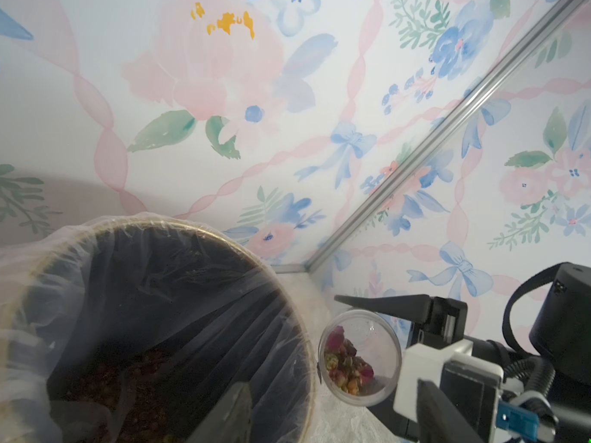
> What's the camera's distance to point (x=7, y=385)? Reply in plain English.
Somewhere near 0.149 metres.
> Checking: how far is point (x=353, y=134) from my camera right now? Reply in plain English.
0.596 metres from the camera.
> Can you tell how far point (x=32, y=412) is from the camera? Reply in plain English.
It's 0.152 metres away.
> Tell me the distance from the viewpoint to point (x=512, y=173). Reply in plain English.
Somewhere near 0.617 metres.
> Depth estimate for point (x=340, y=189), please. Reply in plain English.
0.723 metres.
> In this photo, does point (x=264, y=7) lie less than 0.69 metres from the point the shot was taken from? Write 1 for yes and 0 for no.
1
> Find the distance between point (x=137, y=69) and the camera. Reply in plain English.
Maybe 0.349 metres.
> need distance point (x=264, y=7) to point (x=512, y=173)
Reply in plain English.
0.619 metres or so.
